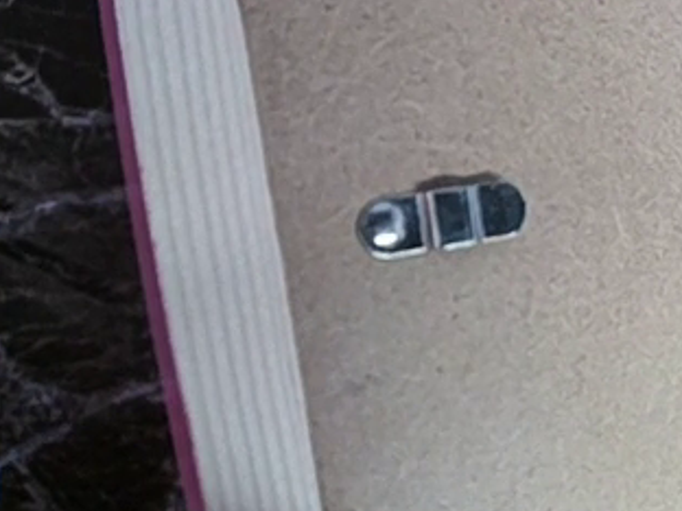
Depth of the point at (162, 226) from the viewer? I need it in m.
0.087 metres.
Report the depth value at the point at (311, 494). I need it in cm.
9.4 centimetres.
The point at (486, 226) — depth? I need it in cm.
10.6 centimetres.
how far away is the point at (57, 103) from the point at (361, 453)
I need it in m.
0.062 metres.
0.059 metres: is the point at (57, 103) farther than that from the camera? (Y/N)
Y.
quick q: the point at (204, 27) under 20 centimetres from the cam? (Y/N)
Y.
